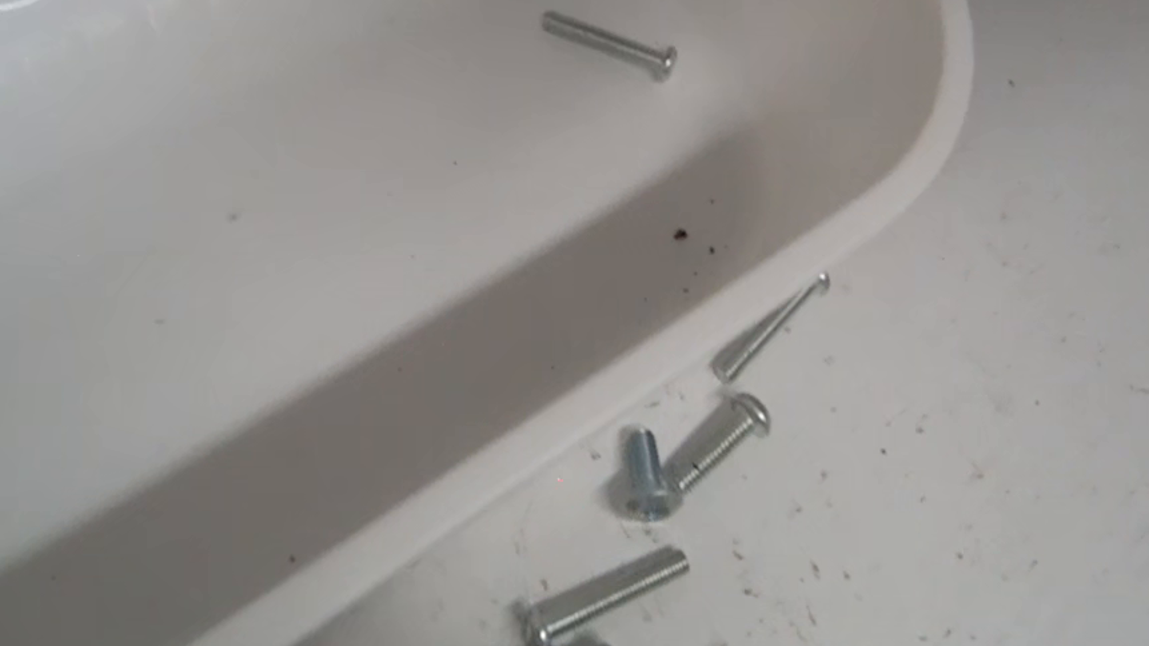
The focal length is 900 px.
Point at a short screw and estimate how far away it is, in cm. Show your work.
Position in the image: (738, 423)
Endpoints: (671, 474), (761, 404)
Apparent size = √((761 - 671)² + (474 - 404)²) = 114 px
Real size ≈ 2.3 cm
Depth = focal length × real size / apparent size = 900 × 2.3 / 114 = 18.2 cm
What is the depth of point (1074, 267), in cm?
21.5
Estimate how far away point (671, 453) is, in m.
0.184
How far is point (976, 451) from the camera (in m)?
0.193
